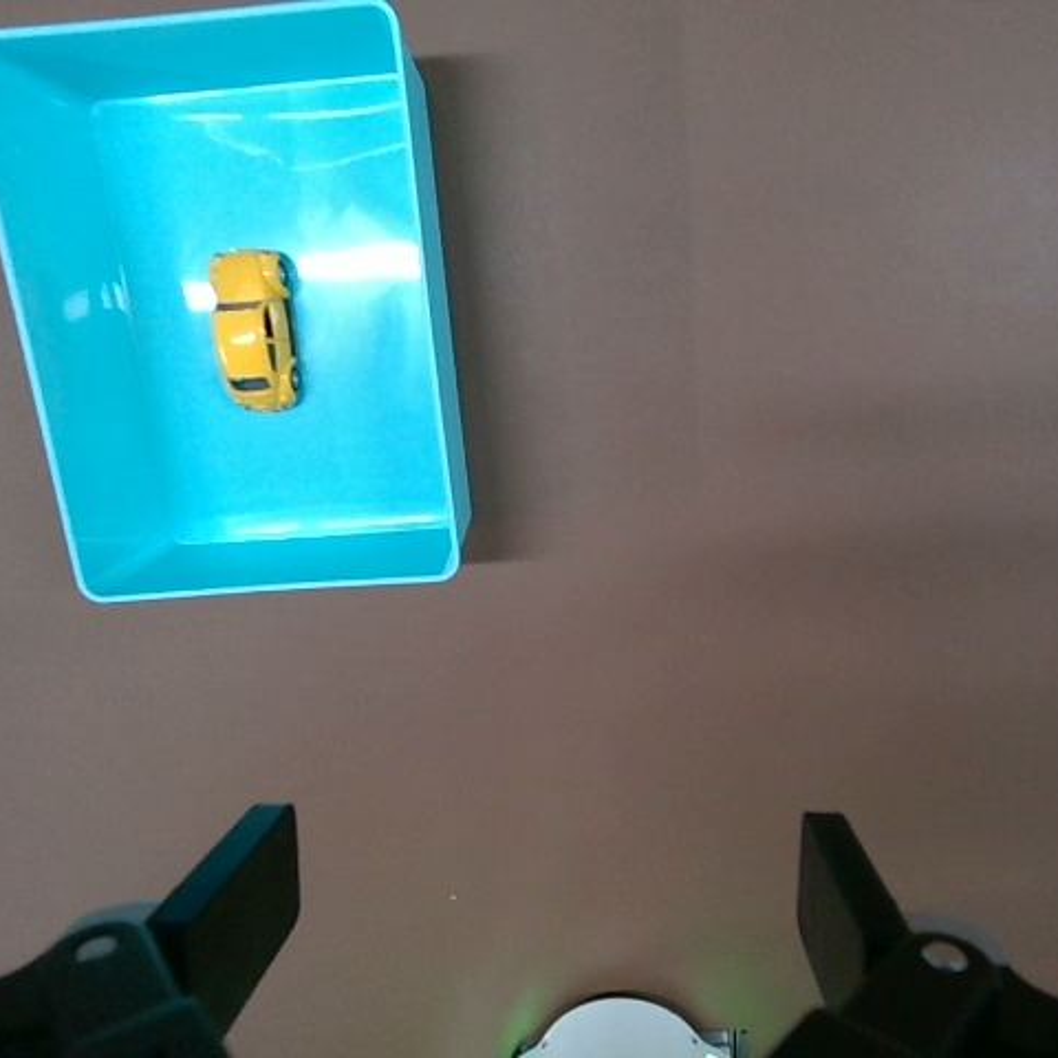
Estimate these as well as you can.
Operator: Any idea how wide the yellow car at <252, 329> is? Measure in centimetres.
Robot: approximately 4.8 cm
